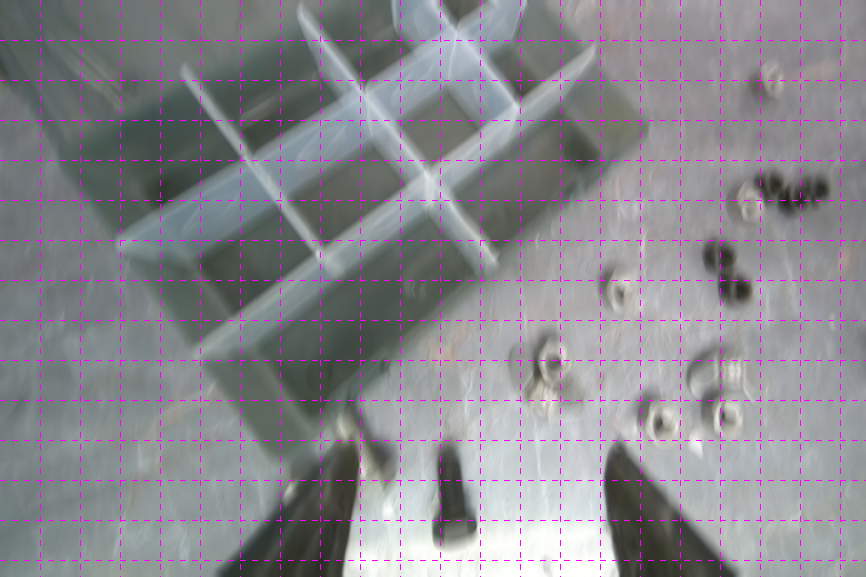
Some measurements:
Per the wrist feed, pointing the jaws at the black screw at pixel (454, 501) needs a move down.
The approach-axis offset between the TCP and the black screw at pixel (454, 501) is 6.9 cm.
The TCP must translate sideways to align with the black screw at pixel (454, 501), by 1.5 cm left.
